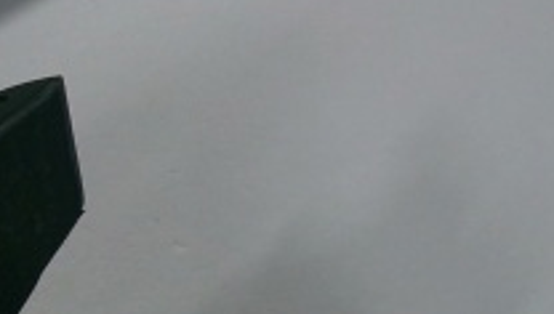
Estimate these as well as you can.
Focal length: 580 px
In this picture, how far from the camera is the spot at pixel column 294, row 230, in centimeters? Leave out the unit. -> 15.4
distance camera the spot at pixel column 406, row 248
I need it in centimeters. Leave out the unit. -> 15.1
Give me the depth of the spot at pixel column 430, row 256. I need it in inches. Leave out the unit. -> 5.9
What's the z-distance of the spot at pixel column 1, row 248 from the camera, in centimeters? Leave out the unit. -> 7.7
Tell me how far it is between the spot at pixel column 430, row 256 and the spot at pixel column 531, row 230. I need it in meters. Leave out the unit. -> 0.029
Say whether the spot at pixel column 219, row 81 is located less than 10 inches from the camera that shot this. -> yep
